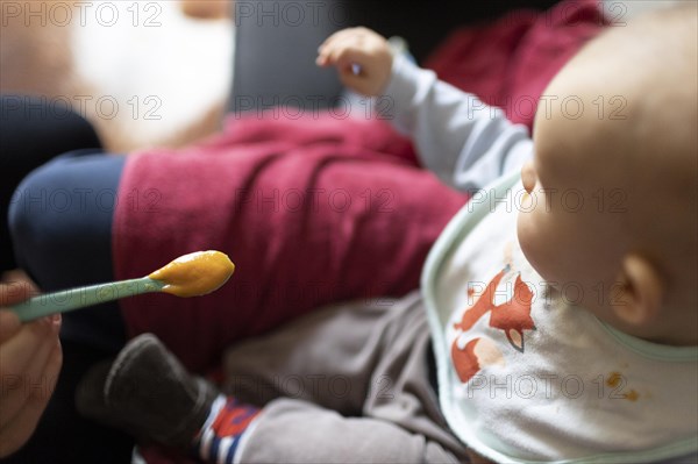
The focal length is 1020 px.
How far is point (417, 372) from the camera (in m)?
0.540
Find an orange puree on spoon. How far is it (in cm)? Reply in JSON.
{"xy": [194, 273], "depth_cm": 42.9}
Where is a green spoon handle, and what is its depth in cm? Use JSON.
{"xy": [83, 297], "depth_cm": 41.8}
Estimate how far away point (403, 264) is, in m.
0.569
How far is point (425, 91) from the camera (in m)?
0.581
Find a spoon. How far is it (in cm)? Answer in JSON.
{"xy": [158, 280], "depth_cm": 43.0}
